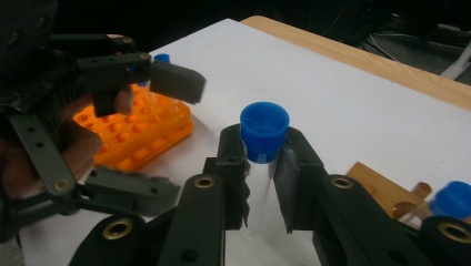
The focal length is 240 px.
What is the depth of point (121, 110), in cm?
17.9
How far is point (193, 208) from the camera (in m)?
0.06
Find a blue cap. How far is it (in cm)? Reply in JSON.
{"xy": [263, 115], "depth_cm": 7.4}
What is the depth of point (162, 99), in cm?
31.6
